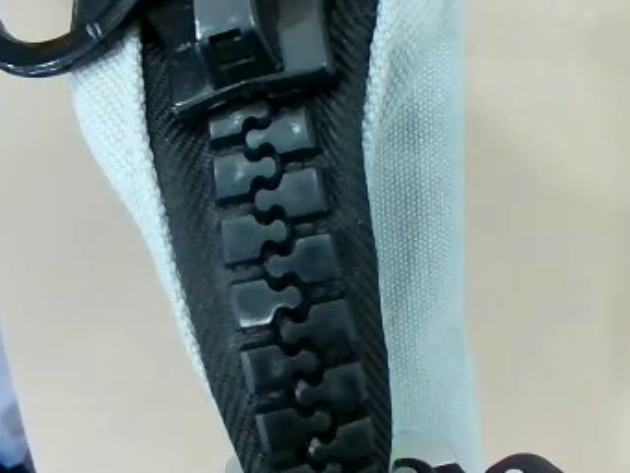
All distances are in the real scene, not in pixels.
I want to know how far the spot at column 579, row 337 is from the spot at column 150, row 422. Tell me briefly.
My estimate is 26 cm.
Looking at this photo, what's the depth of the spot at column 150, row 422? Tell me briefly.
That's 40 cm.
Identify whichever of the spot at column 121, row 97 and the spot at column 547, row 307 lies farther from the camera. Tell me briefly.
It's the spot at column 547, row 307.
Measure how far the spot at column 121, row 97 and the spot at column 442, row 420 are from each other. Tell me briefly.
Straight line: 9 cm.
